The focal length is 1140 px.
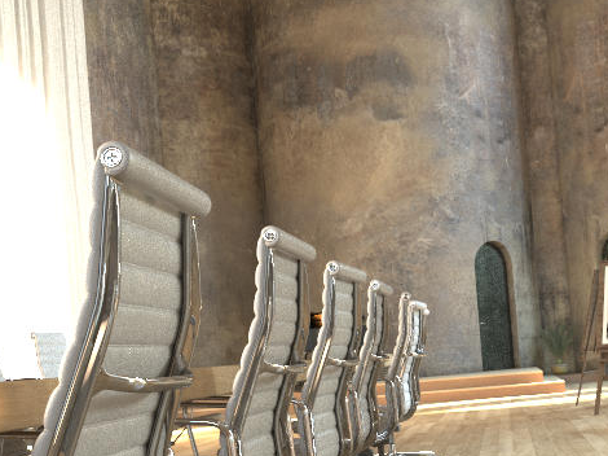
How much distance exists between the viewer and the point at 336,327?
10.6 feet

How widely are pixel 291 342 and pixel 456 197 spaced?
17.4 meters

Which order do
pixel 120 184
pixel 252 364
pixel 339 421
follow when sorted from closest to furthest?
pixel 120 184
pixel 252 364
pixel 339 421

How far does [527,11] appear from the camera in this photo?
70.7 feet

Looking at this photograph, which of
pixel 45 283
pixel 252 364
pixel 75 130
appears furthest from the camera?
pixel 75 130

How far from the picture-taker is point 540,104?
21.3 m

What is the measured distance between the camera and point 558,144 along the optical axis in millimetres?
21090

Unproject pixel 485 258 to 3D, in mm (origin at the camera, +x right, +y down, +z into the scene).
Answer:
(3234, 537, 20078)

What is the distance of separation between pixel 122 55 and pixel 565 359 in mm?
9503

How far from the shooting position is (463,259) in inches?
773

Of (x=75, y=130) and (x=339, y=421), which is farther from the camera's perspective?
(x=75, y=130)

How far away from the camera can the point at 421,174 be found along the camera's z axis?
19687 millimetres

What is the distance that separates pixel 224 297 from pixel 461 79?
18.8ft

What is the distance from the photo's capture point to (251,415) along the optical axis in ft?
7.77

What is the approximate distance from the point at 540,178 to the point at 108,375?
2042 centimetres

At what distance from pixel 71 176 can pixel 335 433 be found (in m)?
12.7

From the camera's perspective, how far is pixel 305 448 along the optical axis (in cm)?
300

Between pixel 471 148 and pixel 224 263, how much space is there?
492 cm

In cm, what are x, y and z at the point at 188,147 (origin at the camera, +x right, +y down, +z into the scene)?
(-205, -142, 2087)

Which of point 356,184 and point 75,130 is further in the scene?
point 356,184

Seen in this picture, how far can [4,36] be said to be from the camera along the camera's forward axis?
1392 centimetres

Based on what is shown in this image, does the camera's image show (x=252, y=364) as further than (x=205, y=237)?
No

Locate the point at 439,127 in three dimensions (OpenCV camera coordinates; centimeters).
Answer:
(235, -173, 1983)
